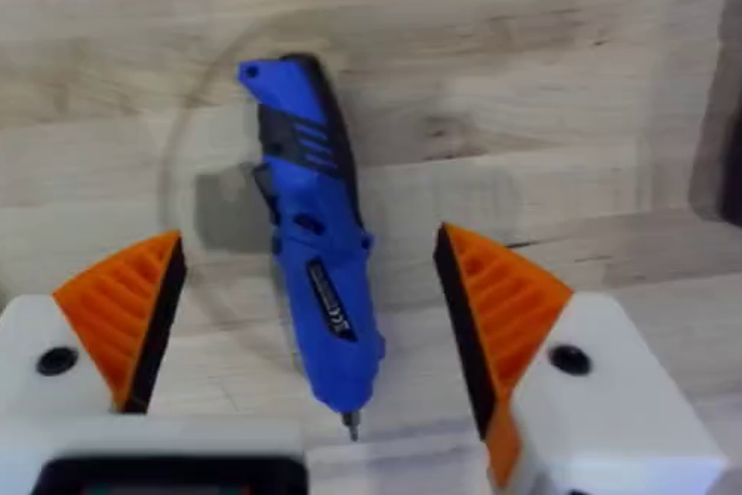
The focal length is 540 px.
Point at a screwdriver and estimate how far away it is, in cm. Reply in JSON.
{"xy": [313, 243], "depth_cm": 28.7}
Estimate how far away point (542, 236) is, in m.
0.333
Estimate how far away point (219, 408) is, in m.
0.346
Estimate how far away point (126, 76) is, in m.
0.310
